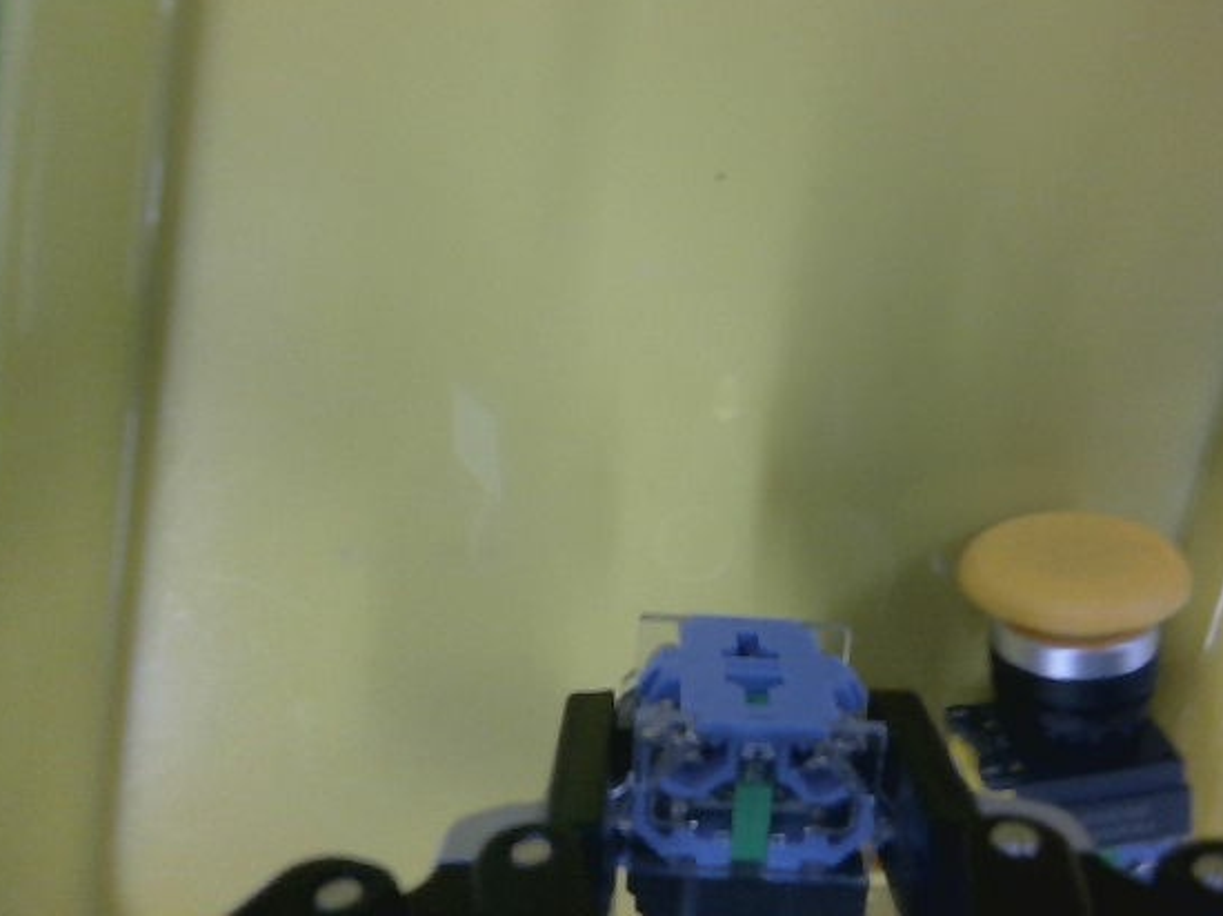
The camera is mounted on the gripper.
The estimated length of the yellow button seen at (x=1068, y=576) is 4.1 centimeters.
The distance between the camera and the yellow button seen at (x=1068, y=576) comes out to 19.1 centimeters.
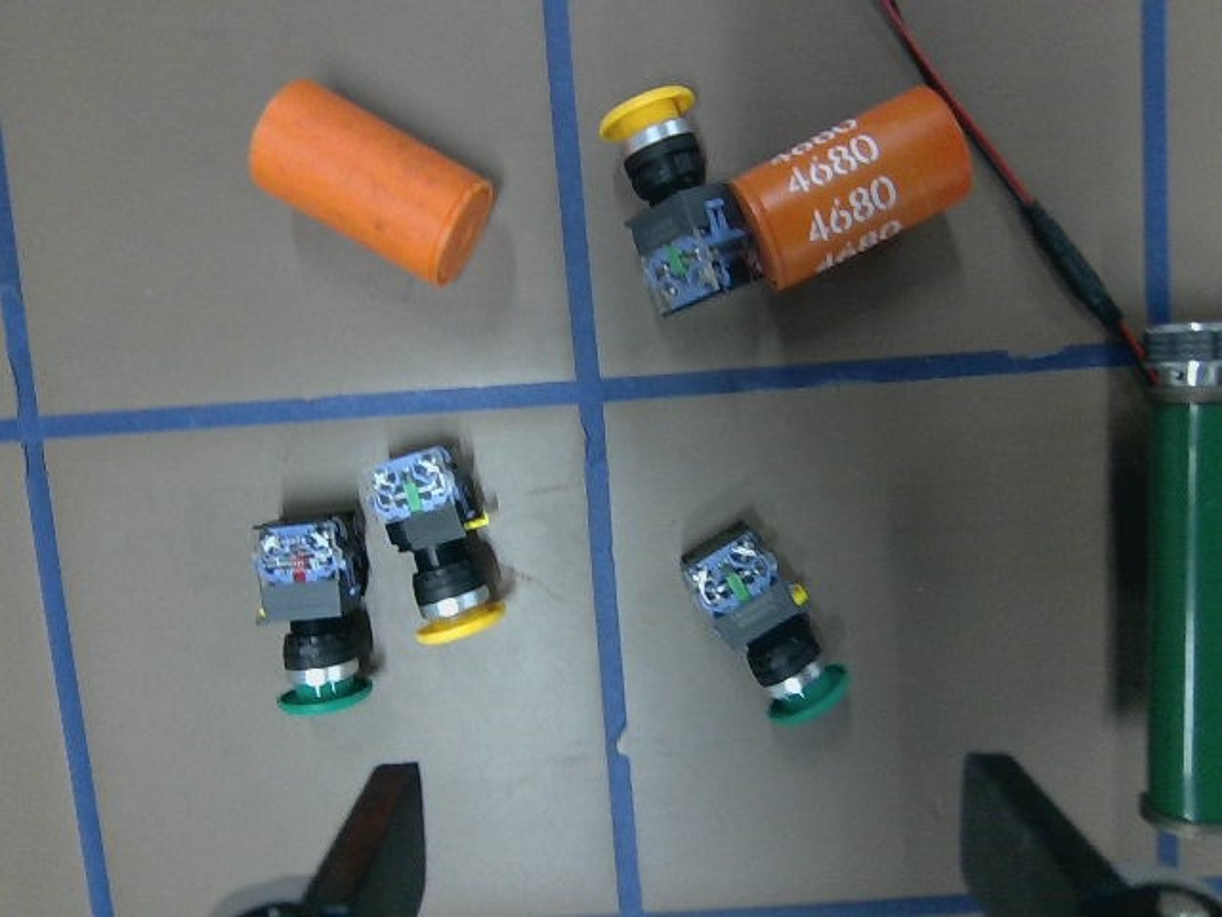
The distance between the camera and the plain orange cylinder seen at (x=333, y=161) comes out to 32.3 centimeters.
